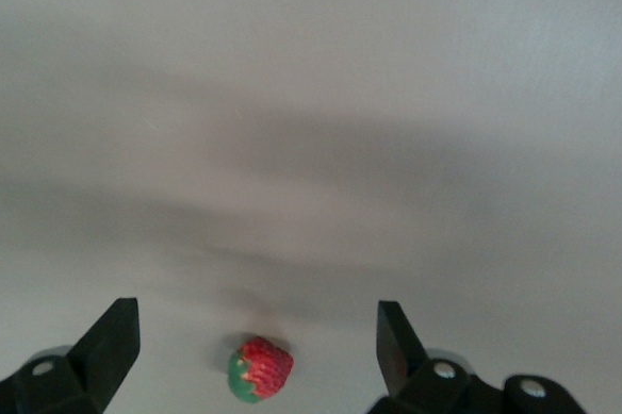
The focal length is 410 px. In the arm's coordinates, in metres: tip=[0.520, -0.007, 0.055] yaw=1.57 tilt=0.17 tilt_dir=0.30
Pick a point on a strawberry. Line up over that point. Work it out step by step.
Strawberry: at (259, 370)
Going straight down, the gripper lands at: (262, 241)
Gap right in the picture ≈ -0.004 m
Gap up in the picture ≈ -0.064 m
Picture right, in the arm's axes = (cos(yaw), sin(yaw)) = (cos(1.57), sin(1.57)) = (0.001, 1.000)
Picture up, in the arm's axes = (-sin(yaw), cos(yaw)) = (-1.000, 0.001)
Move = gap right × picture right + gap up × picture up = -0.004 × (0.001, 1.000) + (-0.064) × (-1.000, 0.001) = (0.064, -0.004) m
New position = tip + move = (0.520, -0.007) + (0.064, -0.004) = (0.584, -0.011) m
Distance to move = √(0.064² + (-0.004)²) = 0.064 m
Lined up before the move (within 0.02 m)? 0.064 ≥ 0.02, so no
